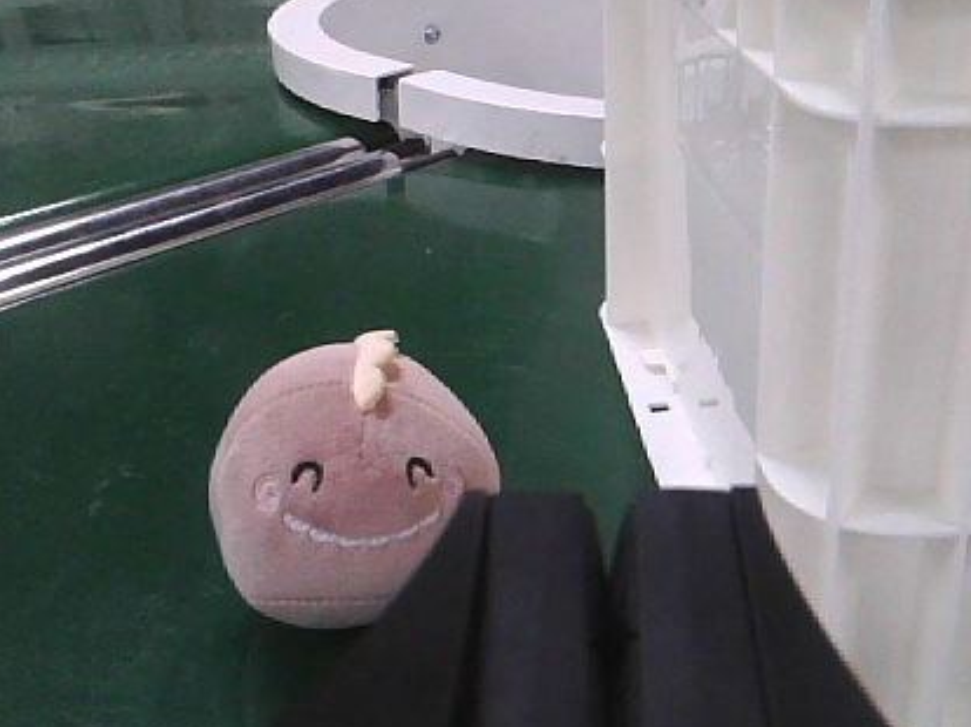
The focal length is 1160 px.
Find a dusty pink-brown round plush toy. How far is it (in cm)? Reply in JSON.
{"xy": [345, 463], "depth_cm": 30.7}
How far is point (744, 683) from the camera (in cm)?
8.2
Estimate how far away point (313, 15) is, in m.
0.956
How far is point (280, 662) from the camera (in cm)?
32.7
